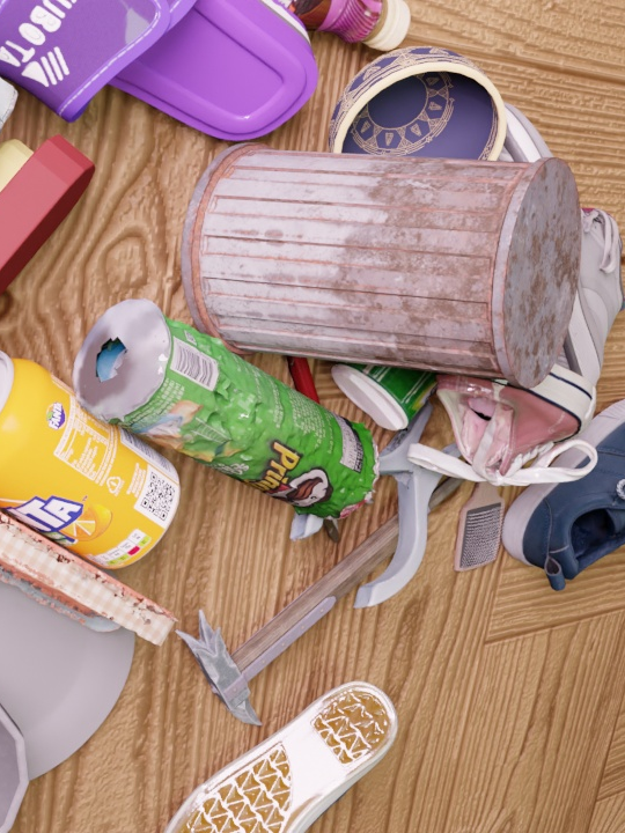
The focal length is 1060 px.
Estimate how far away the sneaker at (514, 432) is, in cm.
75.4
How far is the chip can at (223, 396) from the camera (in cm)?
65.1
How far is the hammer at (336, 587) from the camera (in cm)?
82.9
